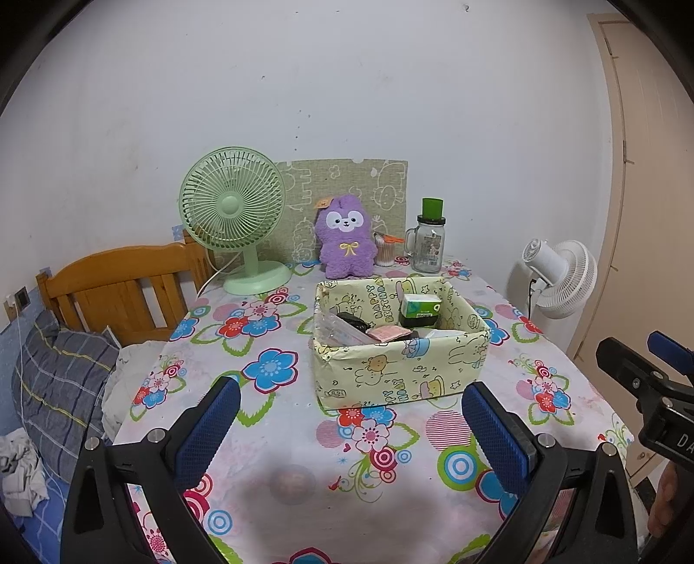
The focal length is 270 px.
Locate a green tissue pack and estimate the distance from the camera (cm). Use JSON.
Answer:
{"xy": [420, 309], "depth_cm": 37.2}

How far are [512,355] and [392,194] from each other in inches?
20.78

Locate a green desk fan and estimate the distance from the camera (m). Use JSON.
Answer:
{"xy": [236, 221], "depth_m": 0.459}

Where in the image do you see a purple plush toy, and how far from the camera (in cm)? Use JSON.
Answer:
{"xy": [345, 243], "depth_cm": 61.5}

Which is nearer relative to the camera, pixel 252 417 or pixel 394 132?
pixel 252 417

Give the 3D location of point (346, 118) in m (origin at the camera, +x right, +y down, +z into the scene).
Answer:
(-0.009, -0.485, 0.578)

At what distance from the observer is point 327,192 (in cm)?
67.3

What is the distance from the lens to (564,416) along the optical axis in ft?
0.812

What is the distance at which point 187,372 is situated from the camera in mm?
348

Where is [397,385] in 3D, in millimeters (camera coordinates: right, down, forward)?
(54, 92, 286)

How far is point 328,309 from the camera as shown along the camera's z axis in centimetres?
39.3

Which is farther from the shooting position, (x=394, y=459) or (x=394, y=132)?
(x=394, y=132)

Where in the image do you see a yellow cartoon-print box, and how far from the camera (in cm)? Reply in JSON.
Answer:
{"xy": [397, 368], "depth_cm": 27.3}

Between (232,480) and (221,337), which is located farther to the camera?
(221,337)

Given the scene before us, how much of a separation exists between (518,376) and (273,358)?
371 millimetres

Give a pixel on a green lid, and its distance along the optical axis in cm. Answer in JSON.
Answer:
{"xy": [432, 209], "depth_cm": 59.4}

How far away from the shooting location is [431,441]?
0.841ft

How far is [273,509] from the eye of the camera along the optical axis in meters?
0.189

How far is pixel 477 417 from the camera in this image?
0.091 m

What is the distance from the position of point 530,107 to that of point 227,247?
1046 mm

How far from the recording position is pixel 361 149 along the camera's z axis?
2.055ft

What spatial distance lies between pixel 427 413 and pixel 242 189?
0.473m

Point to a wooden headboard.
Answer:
(117,290)
